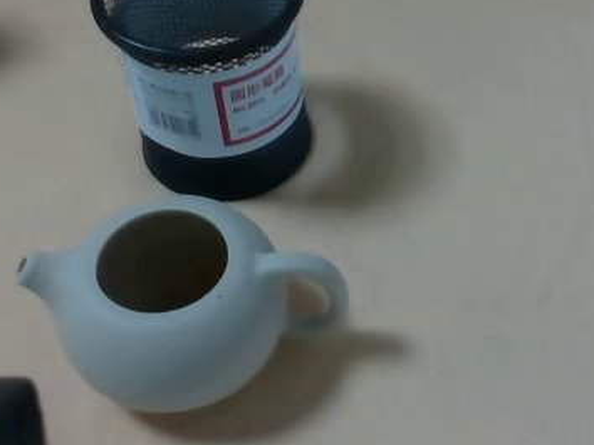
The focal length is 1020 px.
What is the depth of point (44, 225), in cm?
48.4
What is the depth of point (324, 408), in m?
0.416
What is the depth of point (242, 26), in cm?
48.8
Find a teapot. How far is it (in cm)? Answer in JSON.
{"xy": [146, 346], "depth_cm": 36.9}
